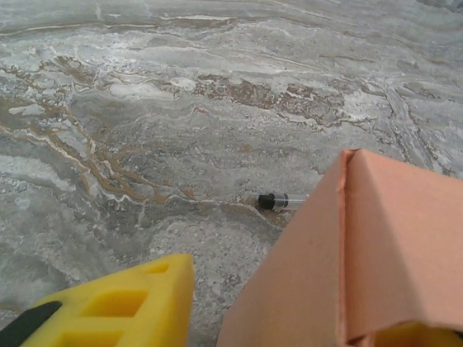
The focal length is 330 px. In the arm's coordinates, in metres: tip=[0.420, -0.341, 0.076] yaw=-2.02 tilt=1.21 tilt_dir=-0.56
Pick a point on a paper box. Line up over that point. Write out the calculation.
Paper box: pixel (389, 247)
Going straight down, the gripper lands at: (204, 323)
Gap right in the image: about 0.012 m
Gap up in the image: about -0.012 m, after correcting for the viewing angle (in raw pixels, the point is above the landing spot)
Image right, in the arm's axes = (cos(yaw), sin(yaw)) = (cos(-2.02), sin(-2.02)) = (-0.434, -0.901)
Image up, in the arm's axes = (-sin(yaw), cos(yaw)) = (0.901, -0.434)
Move = gap right * image right + gap up * image up = 0.012 * (-0.434, -0.901) + (-0.012) * (0.901, -0.434) = (-0.016, -0.006) m
Target = tip + move = (0.420, -0.341) + (-0.016, -0.006) = (0.404, -0.347) m
Distance to move = sqrt((-0.016)^2 + (-0.006)^2) = 0.017 m
Lined up already (within 0.02 m)? 0.017 < 0.02, so yes
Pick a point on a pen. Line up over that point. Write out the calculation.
Pen: pixel (279, 202)
Going straight down, the gripper lands at: (204, 323)
Gap right in the image: about 0.034 m
Gap up in the image: about 0.061 m
Image right, in the arm's axes = (cos(yaw), sin(yaw)) = (cos(-2.02), sin(-2.02)) = (-0.434, -0.901)
Image up, in the arm's axes = (-sin(yaw), cos(yaw)) = (0.901, -0.434)
Move = gap right * image right + gap up * image up = 0.034 * (-0.434, -0.901) + 0.061 * (0.901, -0.434) = (0.040, -0.057) m
Target = tip + move = (0.420, -0.341) + (0.040, -0.057) = (0.460, -0.398) m
Distance to move = sqrt(0.040^2 + (-0.057)^2) = 0.070 m
Lined up already (within 0.02 m)? 0.070 >= 0.02, so no
